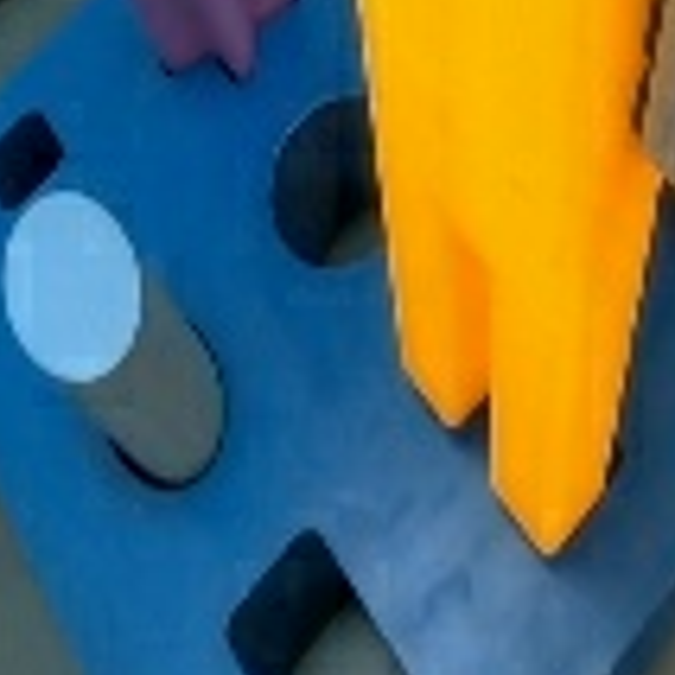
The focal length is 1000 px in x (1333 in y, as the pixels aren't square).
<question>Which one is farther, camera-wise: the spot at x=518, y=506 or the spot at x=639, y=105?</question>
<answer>The spot at x=518, y=506 is deeper.</answer>
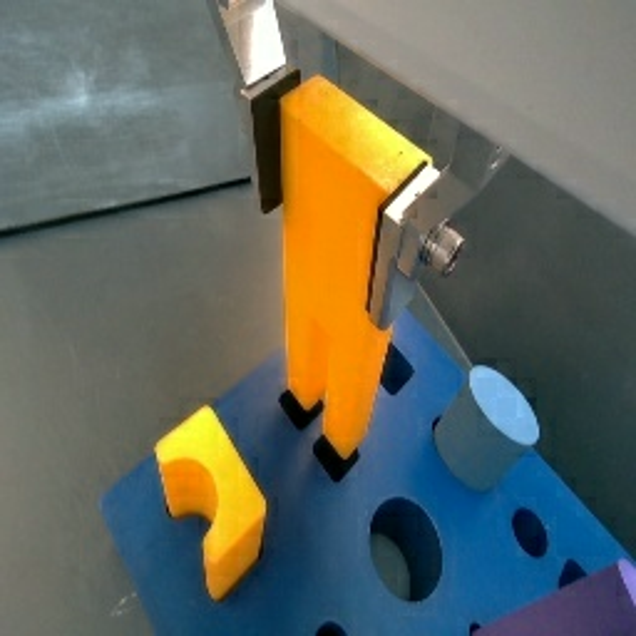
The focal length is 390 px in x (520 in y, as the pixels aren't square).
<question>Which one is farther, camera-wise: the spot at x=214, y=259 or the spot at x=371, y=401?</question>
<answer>The spot at x=214, y=259 is deeper.</answer>
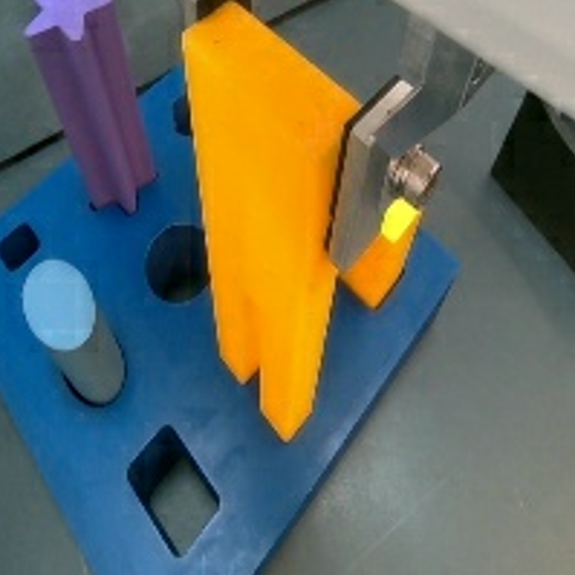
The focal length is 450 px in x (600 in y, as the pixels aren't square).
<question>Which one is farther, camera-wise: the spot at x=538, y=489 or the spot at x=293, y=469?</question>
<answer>The spot at x=538, y=489 is deeper.</answer>
